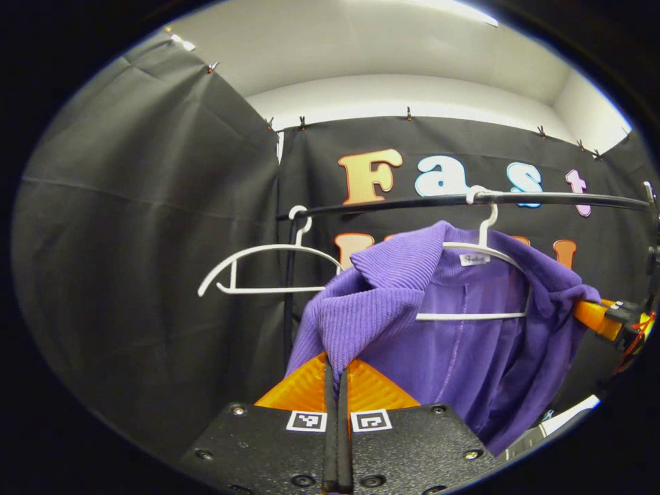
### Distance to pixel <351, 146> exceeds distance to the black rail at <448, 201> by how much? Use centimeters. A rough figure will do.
64 cm.

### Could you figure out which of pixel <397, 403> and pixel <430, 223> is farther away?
Pixel <430, 223>.

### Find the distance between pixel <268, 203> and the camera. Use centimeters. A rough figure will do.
90 cm.

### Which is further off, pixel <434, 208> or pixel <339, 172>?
Pixel <339, 172>.

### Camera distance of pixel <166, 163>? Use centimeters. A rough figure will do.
40 cm.

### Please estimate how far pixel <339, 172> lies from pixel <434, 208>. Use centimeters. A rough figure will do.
43 cm.

